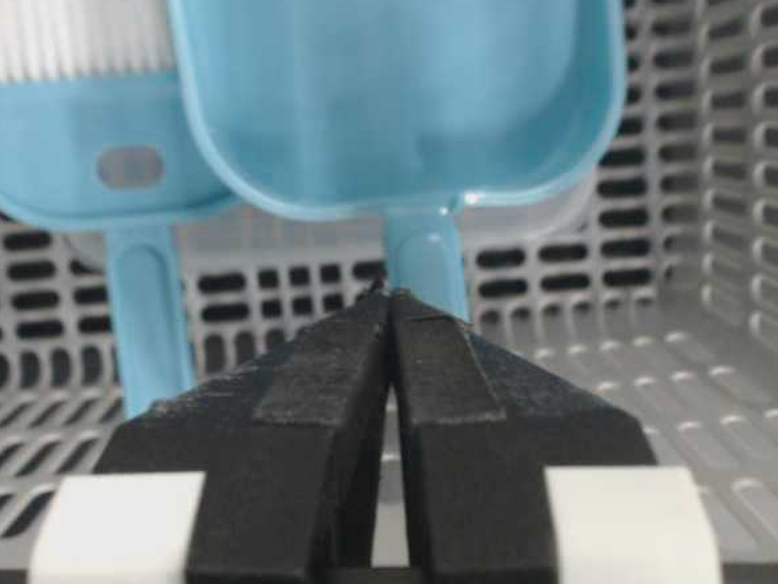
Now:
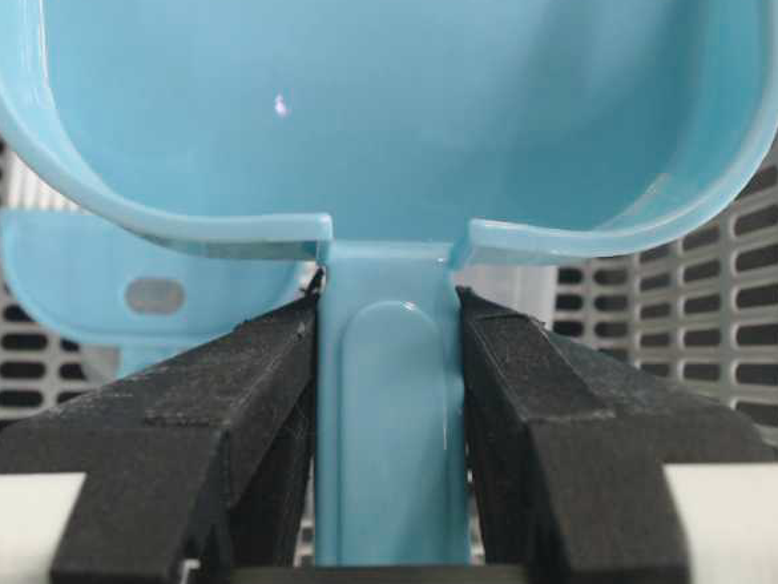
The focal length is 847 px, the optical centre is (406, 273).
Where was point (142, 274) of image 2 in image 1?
[114, 144]
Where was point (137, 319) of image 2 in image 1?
[116, 197]
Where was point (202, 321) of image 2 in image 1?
[188, 190]
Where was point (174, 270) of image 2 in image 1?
[147, 135]
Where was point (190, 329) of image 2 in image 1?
[177, 201]
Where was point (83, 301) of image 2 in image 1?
[52, 183]
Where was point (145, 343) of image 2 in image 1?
[129, 225]
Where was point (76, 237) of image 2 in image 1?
[28, 109]
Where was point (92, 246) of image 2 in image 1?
[48, 118]
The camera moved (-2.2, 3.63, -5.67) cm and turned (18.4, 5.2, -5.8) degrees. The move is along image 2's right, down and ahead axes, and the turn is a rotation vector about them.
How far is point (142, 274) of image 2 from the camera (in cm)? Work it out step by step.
Same point in image 1: (114, 144)
Lens distortion: small
Without the rotation = (114, 144) rotated by (-18.4, -5.2, 5.8) degrees = (27, 384)
Shift in x = 27 - 142 = -115 px
Pixels from centre = 27 - 406 = -379 px
Depth = (focal length × move right - pixels from centre × move ahead) / shift = (847 × (-2.2) - (-379) × (-5.67)) / (-115) = (-1863.4 - 2148.93) / (-115) = -4012.33 / (-115) = 34.9 cm
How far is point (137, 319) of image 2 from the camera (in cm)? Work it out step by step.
Same point in image 1: (116, 197)
Lens distortion: small
Without the rotation = (116, 197) rotated by (-18.4, -5.2, 5.8) degrees = (16, 440)
Shift in x = 16 - 137 = -121 px
Pixels from centre = 16 - 406 = -390 px
Depth = (focal length × move right - pixels from centre × move ahead) / shift = (847 × (-2.2) - (-390) × (-5.67)) / (-121) = (-1863.4 - 2211.3) / (-121) = -4074.7 / (-121) = 33.7 cm
